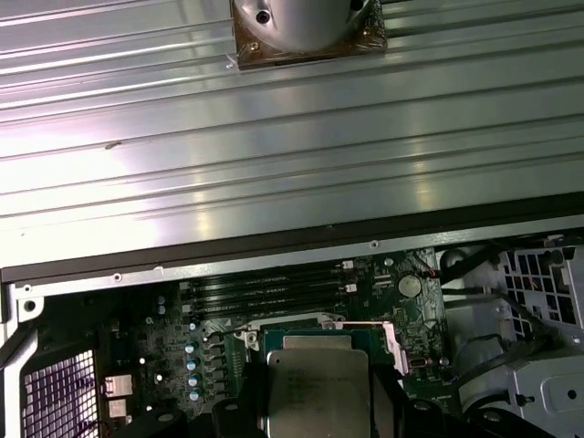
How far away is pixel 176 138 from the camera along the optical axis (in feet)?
1.257

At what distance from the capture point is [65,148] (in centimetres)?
39.0

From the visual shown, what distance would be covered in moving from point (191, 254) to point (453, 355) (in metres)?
0.271

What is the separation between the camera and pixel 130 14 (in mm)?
403

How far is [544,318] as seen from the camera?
287mm

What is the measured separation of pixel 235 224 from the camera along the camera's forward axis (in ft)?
1.226

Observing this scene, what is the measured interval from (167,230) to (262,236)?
0.712ft

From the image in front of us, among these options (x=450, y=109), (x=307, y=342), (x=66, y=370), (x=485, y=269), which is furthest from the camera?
(x=450, y=109)

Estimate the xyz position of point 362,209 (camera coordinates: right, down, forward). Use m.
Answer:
(0.073, -0.015, 0.370)

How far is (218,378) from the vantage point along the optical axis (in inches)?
12.71

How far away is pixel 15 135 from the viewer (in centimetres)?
39.5

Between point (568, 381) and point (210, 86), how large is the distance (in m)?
0.401

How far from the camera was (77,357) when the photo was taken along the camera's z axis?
279mm

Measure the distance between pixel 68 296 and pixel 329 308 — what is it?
0.208 meters

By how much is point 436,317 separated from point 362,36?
0.291 meters

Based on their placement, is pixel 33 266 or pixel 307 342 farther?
pixel 33 266

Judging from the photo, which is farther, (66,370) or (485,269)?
(485,269)

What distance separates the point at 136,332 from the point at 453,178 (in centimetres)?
34.6

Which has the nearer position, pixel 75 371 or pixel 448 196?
pixel 75 371

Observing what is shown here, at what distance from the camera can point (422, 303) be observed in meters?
0.330

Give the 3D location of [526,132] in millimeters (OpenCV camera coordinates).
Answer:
(245, -95, 371)

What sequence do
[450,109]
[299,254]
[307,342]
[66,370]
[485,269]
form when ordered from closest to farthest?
[307,342] → [299,254] → [66,370] → [485,269] → [450,109]

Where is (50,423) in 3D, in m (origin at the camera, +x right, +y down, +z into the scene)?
(-0.162, 0.135, 0.242)
